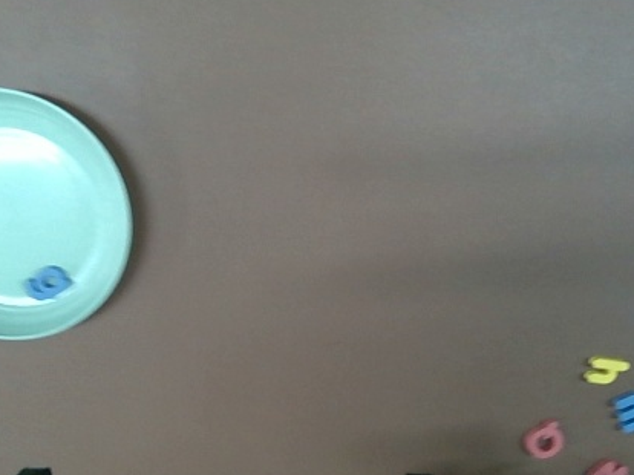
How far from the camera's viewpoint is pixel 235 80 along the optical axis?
18.58 inches

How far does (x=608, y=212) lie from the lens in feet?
1.744

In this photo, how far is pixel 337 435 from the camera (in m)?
0.543

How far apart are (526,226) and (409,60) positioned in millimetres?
172

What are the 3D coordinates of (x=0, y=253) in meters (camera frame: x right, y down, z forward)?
(-0.262, 0.013, 0.470)

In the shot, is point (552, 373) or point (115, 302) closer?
point (115, 302)

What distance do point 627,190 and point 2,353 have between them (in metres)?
0.557

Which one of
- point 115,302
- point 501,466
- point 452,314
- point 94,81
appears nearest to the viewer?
point 94,81

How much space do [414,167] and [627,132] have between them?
0.591 ft

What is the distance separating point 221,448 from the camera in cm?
53.2

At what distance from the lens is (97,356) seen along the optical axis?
50.1 cm

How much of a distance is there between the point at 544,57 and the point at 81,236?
1.313 ft

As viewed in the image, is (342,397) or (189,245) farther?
(342,397)

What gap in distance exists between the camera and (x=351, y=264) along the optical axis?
51.3 cm

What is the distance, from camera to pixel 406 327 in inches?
20.87

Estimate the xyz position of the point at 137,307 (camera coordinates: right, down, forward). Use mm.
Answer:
(-155, 60, 497)

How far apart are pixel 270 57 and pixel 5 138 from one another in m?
0.218

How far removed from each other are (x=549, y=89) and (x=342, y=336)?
26.5 cm

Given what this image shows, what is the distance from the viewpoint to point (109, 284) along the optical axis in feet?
1.534

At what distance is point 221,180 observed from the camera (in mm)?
485

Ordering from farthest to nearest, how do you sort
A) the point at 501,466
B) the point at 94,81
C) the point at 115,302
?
the point at 501,466 → the point at 115,302 → the point at 94,81

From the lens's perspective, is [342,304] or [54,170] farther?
[342,304]

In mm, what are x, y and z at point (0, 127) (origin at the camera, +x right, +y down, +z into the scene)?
(-247, -86, 449)
